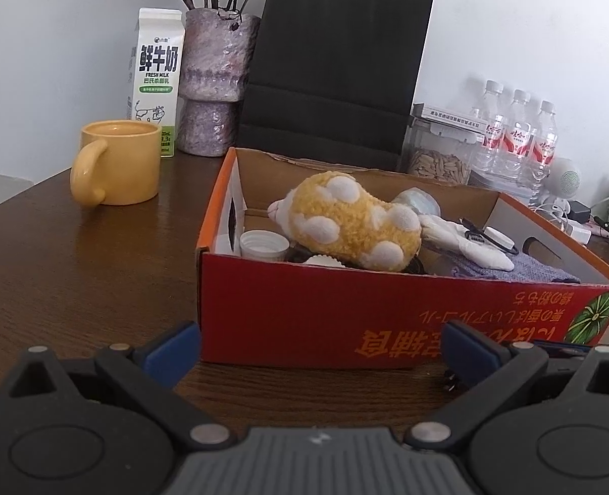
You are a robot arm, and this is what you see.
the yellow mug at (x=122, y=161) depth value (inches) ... 14
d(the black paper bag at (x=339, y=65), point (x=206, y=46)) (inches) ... 8
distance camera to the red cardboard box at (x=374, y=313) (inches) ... 8
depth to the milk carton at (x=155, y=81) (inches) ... 19
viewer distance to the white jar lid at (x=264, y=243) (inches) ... 12
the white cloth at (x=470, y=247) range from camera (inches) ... 10
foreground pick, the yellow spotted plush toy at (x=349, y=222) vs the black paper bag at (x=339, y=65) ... yellow spotted plush toy
